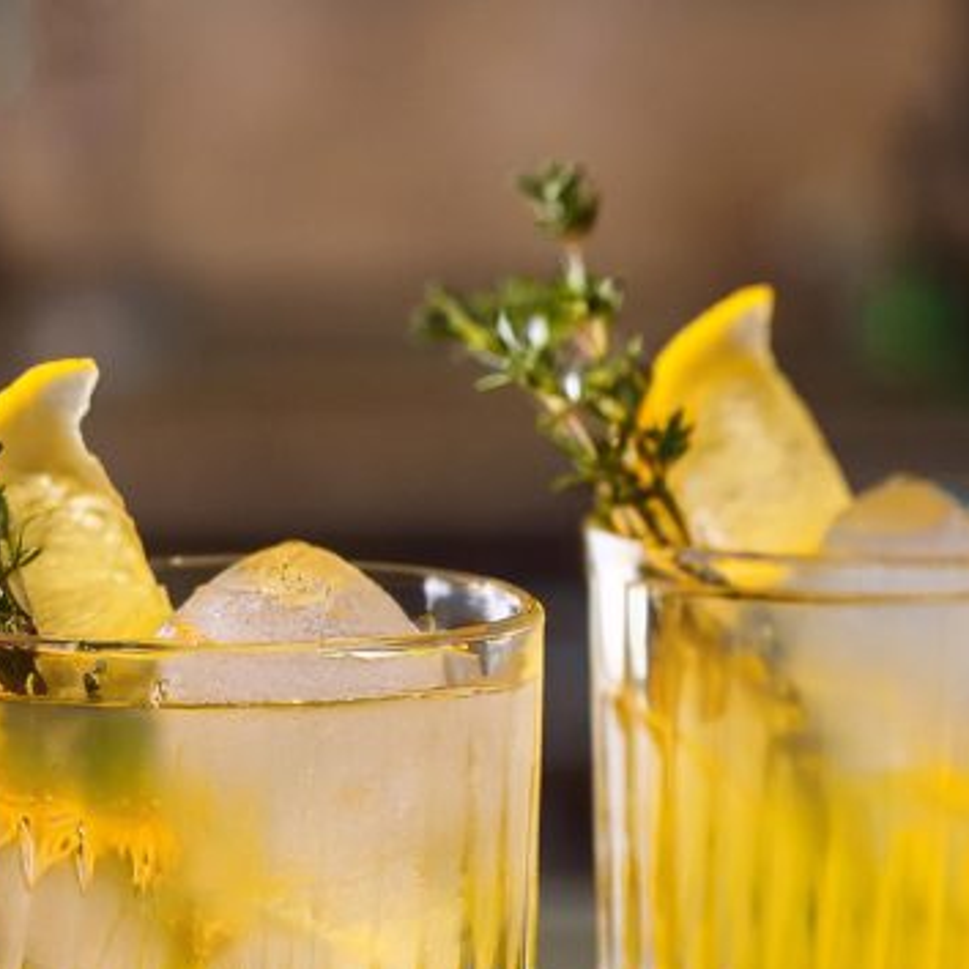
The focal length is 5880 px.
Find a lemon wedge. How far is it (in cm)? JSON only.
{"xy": [67, 510], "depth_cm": 79.2}
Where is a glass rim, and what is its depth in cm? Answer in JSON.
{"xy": [277, 652], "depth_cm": 77.0}
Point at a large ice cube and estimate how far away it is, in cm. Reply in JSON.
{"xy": [964, 639], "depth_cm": 84.2}
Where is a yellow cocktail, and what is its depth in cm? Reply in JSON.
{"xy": [228, 956], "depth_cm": 78.2}
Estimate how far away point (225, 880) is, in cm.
77.9
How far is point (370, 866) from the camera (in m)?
0.78
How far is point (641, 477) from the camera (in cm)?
85.5
